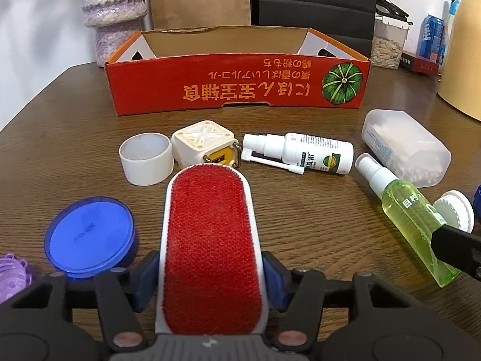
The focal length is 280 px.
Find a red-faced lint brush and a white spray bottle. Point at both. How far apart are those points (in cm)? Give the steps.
Red-faced lint brush: at (211, 238), depth ≈ 14.2 cm
White spray bottle: at (303, 153), depth ≈ 22.2 cm
Offset across the image ≈ 9.3 cm
Depth offset = 22.2 - 14.2 = 8.0 cm
Distance = √(offset across the image² + depth offset²) = √(9.3² + 8.0²) = 12.3 cm
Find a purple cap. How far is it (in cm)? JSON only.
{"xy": [0, 285], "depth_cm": 12.8}
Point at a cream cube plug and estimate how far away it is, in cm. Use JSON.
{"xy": [207, 144], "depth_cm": 21.3}
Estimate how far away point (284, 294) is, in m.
0.099
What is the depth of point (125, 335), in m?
0.060
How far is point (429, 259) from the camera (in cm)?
14.1
